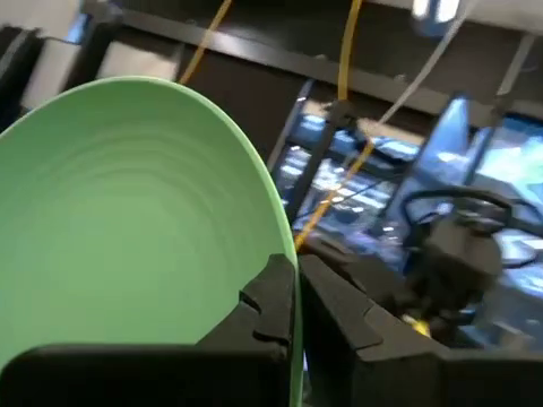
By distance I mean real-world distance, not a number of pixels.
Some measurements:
dist pixel (298, 181) to pixel (80, 171) - 87.4 cm
dist pixel (186, 163) to pixel (165, 57) - 392.1 cm
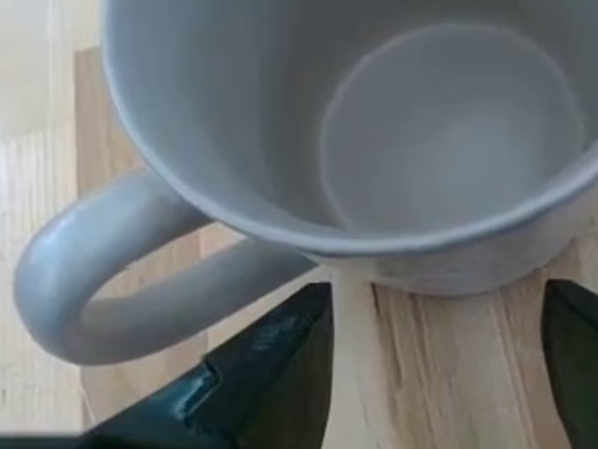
dist pixel (205, 207) to pixel (274, 88) - 7.5 cm
dist pixel (430, 86) to pixel (558, 115) - 3.7 cm
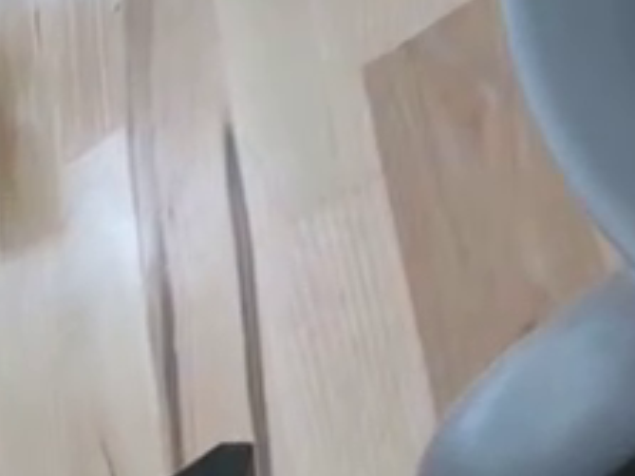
dist pixel (24, 463) to pixel (576, 457) - 25.2 cm
dist pixel (357, 198) to pixel (55, 86) - 14.8 cm
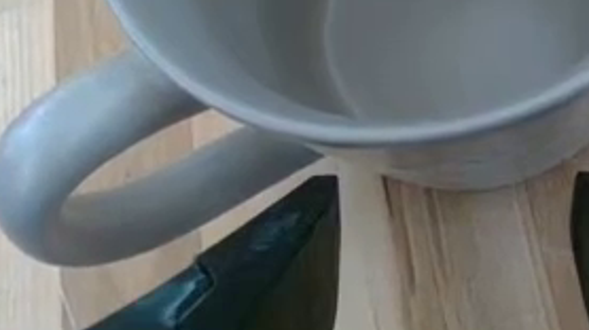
dist pixel (579, 242) to pixel (454, 273) - 7.3 cm
dist pixel (70, 233) to pixel (496, 267) - 10.1 cm
